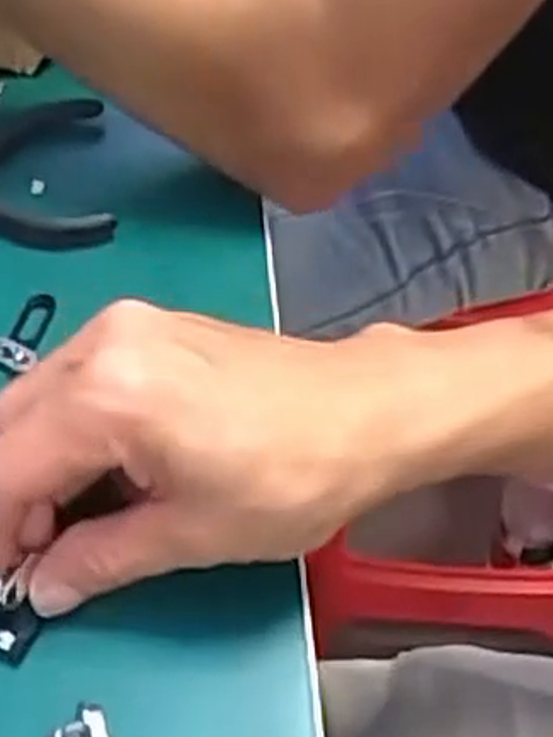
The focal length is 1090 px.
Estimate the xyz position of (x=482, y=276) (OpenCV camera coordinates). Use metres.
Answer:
(0.136, -0.061, 0.723)

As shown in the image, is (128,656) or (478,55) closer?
(128,656)

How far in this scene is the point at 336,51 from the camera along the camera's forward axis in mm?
393

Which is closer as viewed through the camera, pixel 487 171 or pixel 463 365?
pixel 463 365

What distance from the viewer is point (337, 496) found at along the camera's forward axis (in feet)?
1.02

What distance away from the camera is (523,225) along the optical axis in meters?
0.69

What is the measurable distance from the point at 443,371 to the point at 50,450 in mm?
120

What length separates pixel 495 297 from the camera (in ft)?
2.46

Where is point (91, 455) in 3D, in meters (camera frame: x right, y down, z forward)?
(-0.051, 0.024, 0.298)

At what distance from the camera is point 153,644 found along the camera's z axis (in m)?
0.34

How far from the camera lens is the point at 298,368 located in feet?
1.05

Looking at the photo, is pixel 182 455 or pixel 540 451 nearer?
pixel 182 455

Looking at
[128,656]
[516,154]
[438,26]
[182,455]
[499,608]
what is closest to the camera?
[182,455]

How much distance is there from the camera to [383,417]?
0.32 meters

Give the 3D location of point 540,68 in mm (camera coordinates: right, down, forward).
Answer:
(143, -163, 589)

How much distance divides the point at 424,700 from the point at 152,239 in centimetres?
23.3

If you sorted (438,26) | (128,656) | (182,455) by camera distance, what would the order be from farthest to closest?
(438,26)
(128,656)
(182,455)

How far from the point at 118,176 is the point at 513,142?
274 mm

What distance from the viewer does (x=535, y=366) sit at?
0.34m

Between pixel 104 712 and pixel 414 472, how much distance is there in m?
0.11

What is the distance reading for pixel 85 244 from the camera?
1.443 ft

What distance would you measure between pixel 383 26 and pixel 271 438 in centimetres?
17.2

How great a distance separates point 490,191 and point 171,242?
29.2cm
